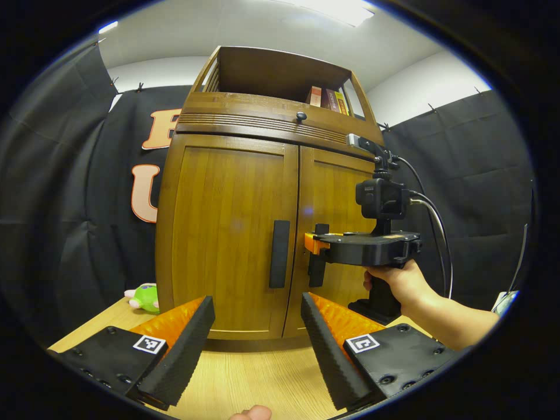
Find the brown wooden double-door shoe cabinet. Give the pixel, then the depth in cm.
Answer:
(258, 192), 35.7 cm

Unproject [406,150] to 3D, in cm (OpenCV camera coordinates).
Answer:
(93.6, -48.5, 106.0)

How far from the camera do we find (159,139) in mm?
723

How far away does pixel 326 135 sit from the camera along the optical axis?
16.48 inches

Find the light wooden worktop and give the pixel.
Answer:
(247, 378)

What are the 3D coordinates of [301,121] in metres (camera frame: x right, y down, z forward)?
(0.059, -0.245, 0.406)

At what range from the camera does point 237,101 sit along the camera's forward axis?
0.37 meters

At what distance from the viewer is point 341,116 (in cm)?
44.6

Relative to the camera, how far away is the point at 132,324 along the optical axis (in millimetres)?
337

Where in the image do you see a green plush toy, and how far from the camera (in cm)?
[144,296], 42.6 cm

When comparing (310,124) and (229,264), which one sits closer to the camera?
(229,264)

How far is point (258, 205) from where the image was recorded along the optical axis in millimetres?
355

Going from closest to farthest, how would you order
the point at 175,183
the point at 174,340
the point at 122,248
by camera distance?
the point at 174,340 → the point at 175,183 → the point at 122,248

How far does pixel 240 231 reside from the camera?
1.121 feet

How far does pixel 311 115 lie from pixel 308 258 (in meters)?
0.39

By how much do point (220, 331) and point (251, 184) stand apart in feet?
1.26

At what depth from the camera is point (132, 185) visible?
68.8 cm

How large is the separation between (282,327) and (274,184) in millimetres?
377

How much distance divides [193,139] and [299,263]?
364 millimetres

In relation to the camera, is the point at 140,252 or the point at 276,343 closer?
the point at 276,343
